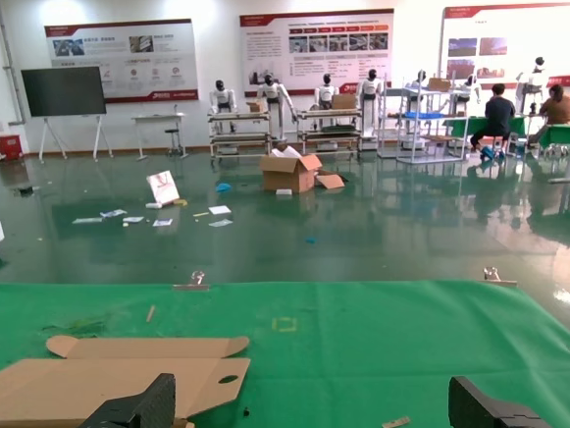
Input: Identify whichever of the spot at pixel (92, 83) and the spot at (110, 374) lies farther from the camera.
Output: The spot at pixel (92, 83)
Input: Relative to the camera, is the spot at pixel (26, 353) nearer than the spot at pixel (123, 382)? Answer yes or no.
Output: No
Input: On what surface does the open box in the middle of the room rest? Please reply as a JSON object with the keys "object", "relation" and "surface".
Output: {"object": "open box", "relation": "on", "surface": "floor"}
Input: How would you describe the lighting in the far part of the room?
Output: The far part of the room is brightly lit, with visible reflections on the glossy floor.
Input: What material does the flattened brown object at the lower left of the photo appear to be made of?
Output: Brown cardboard
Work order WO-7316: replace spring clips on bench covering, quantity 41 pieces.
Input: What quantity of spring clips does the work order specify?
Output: 41 pieces
